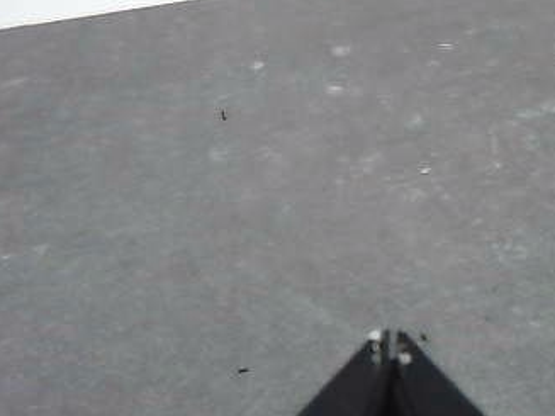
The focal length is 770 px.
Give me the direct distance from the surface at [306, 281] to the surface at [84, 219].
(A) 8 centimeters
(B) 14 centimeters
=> B
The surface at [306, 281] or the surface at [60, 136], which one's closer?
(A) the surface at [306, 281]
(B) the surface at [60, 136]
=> A
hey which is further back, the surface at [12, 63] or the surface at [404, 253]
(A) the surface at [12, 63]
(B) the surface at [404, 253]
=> A
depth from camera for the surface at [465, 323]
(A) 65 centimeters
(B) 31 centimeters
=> B
